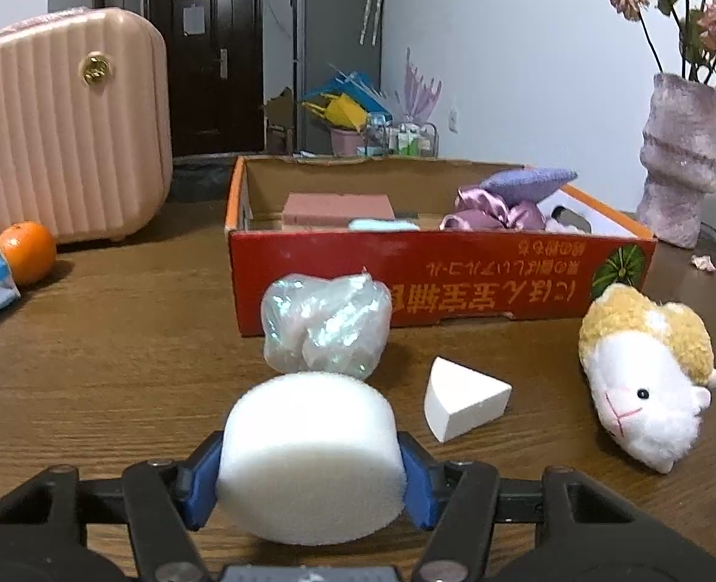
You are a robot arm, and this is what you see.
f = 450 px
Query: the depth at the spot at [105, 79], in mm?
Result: 329
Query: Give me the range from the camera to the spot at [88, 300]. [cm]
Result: 31.3
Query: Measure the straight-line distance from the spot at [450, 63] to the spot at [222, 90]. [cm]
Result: 318.5
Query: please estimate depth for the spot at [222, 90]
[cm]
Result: 419.5
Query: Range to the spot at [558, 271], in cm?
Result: 30.3
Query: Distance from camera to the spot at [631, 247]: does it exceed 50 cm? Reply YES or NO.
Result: NO
